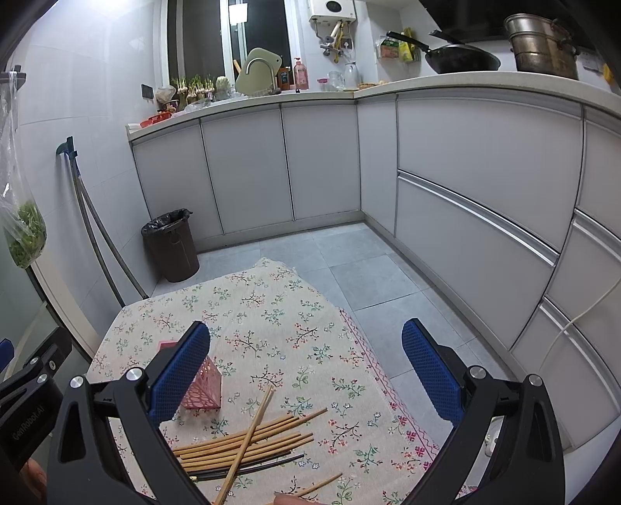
The estimated distance from the point at (357, 72) to the grey tiled floor near (349, 264) is 137.2 cm.
Comparing the grey tiled floor near (349, 264) and the basket near (204, 389), the smaller distance from the camera belongs to the basket.
The real-world distance between the point at (319, 178) and the basket near (204, 389) is approximately 115.5 cm.
Of the point at (335, 94) and the point at (167, 327), the lower depth value goes to the point at (167, 327).
In camera coordinates, the point at (357, 72) has a depth of 129.6 cm.
